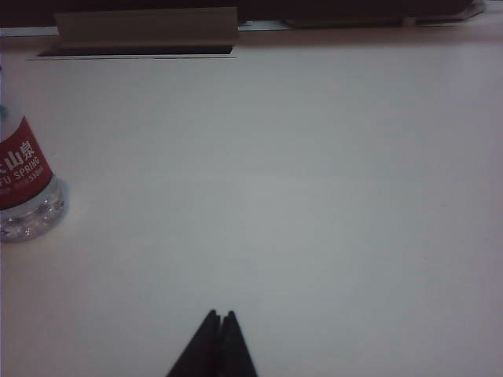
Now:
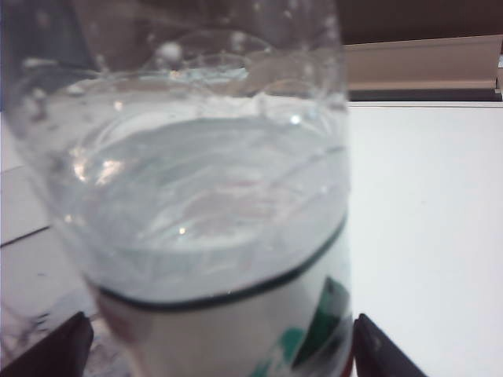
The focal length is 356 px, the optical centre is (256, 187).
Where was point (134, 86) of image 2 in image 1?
out of view
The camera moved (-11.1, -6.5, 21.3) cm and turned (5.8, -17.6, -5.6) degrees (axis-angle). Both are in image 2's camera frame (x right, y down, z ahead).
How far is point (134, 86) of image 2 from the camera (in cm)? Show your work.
In image 1: out of view, so can't triangulate
Estimated depth ≈ 62.4 cm
